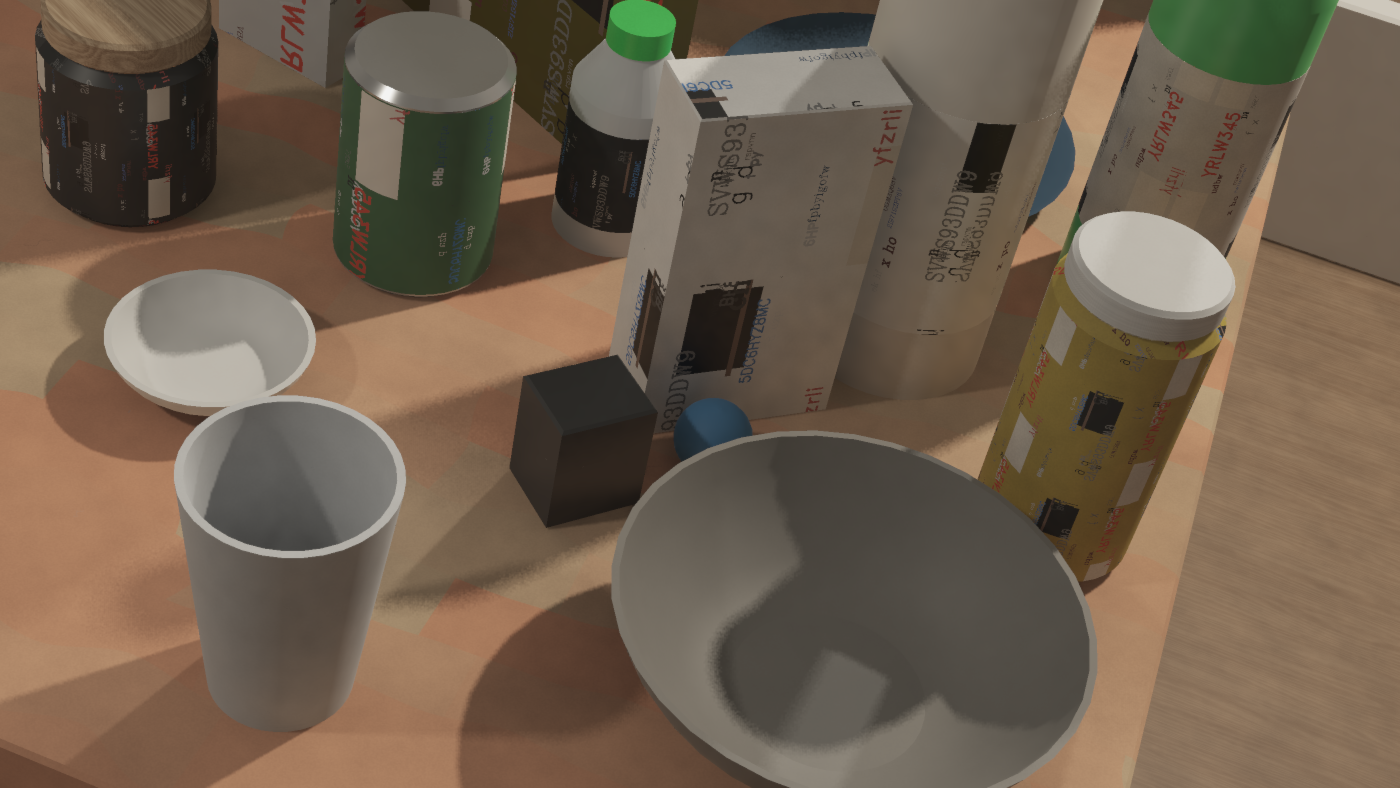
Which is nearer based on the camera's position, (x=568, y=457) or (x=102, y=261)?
(x=568, y=457)

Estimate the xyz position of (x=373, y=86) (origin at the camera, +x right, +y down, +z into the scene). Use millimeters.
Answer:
(-137, -129, 870)

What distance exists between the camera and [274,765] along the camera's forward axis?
0.741m

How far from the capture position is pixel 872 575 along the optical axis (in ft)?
2.768

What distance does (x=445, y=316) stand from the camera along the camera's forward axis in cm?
93.5

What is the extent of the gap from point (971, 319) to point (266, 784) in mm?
376

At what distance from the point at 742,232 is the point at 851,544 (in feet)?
0.442

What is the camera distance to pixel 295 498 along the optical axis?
752 mm

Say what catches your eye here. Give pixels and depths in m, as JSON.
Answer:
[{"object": "bowl", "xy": [209, 340], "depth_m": 0.891}, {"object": "jar", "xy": [1108, 382], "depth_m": 0.796}]

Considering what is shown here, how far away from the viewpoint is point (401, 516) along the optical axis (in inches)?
33.09

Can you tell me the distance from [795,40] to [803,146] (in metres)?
0.329

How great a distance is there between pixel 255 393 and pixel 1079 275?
1.132 ft

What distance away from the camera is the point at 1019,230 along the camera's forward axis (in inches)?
35.62

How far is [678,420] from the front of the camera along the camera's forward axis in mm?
877

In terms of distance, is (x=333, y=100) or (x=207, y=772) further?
(x=333, y=100)

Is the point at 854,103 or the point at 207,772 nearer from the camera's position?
the point at 207,772

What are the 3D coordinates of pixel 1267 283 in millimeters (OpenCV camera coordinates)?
(602, -117, 2195)

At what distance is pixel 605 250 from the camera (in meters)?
0.983
